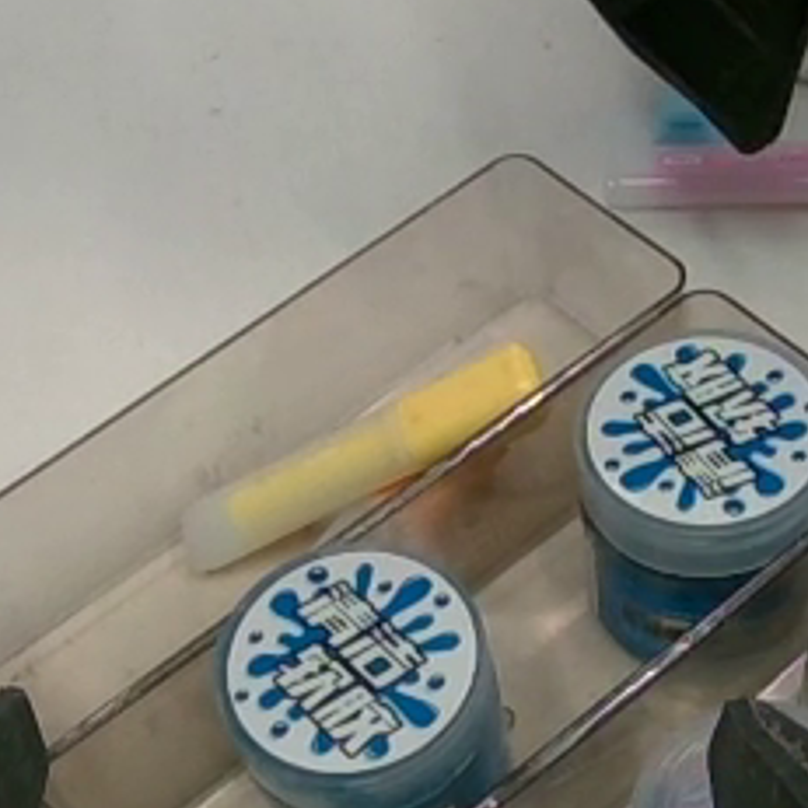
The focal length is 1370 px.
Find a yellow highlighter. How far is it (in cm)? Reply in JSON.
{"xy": [417, 428], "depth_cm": 39.5}
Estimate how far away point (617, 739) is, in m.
0.329
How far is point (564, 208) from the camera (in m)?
0.406
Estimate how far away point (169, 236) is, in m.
0.506
